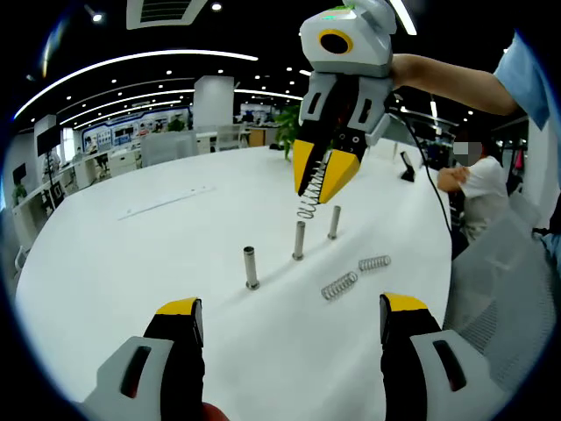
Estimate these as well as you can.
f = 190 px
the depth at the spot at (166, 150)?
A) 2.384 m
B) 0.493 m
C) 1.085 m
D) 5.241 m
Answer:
C
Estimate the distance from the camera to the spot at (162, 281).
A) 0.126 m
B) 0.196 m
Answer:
B
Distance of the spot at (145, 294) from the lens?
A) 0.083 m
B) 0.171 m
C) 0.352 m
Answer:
B
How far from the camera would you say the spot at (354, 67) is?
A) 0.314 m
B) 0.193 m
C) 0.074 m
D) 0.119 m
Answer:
D
